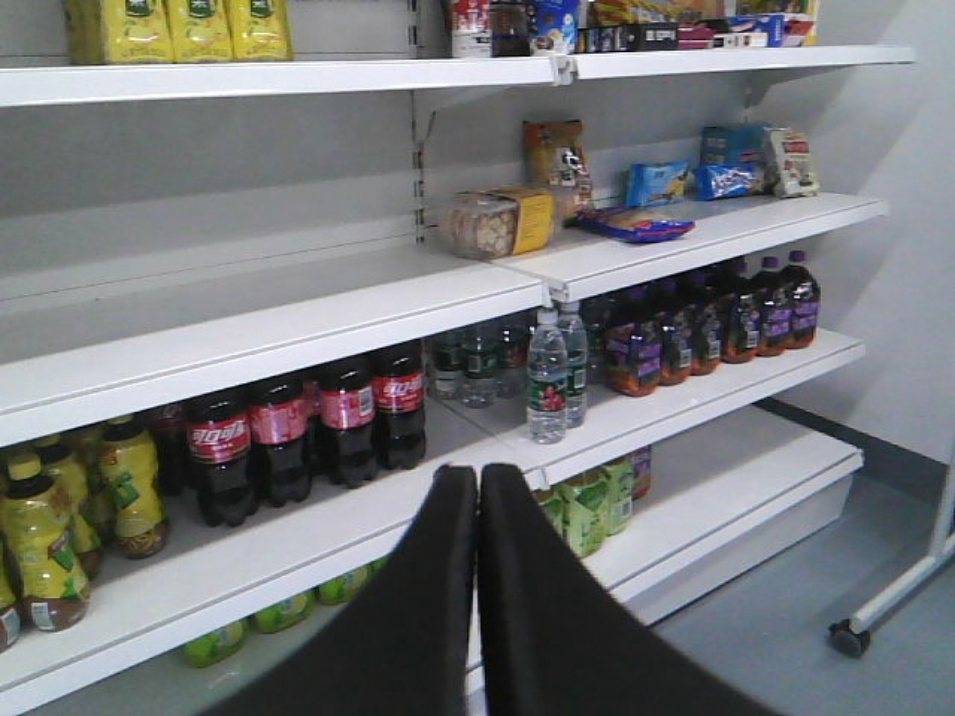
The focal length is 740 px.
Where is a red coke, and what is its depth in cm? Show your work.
Pixel: (396, 364)
Opposite edges: (375, 406), (422, 404)
Span in pixels = √((422 - 375)² + (406 - 404)²) = 47 px
Actual span ≈ 7.1 cm
Distance from the camera = focal length · actual span / span in pixels = 740 · 7.1 / 47 = 111.8 cm
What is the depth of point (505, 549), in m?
0.089
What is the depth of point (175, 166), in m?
1.037
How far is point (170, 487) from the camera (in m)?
1.037
